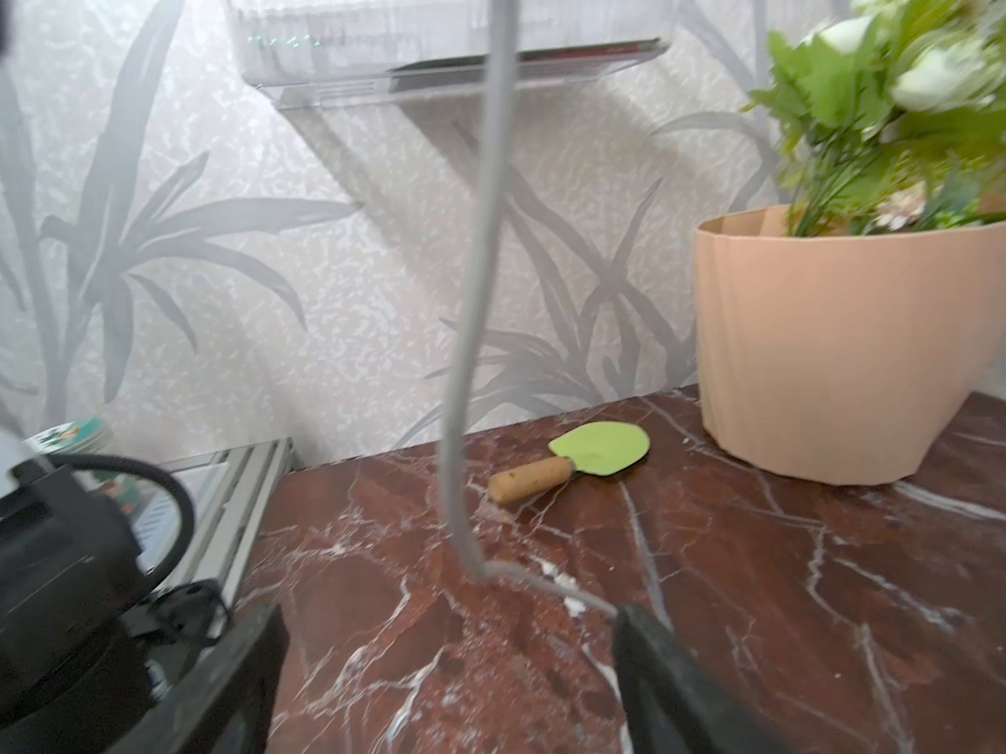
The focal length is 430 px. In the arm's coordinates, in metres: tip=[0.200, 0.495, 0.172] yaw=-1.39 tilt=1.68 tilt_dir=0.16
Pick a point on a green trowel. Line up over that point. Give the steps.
Green trowel: at (598, 447)
Going straight down, the gripper lands: below the picture
Error right in the picture ≈ 0.143 m
Error up in the picture ≈ 0.296 m
Picture right, in the arm's axes = (cos(yaw), sin(yaw)) = (cos(-1.39), sin(-1.39)) = (0.180, -0.984)
Picture up, in the arm's axes = (-sin(yaw), cos(yaw)) = (0.984, 0.180)
Move = error right · picture right + error up · picture up = 0.143 · (0.180, -0.984) + 0.296 · (0.984, 0.180) = (0.317, -0.087) m
Goal = tip + move = (0.200, 0.495) + (0.317, -0.087) = (0.517, 0.408) m
Distance to move = √(0.317² + (-0.087)²) = 0.329 m
Lined up before the move (within 0.02 m)? 0.329 ≥ 0.02, so no
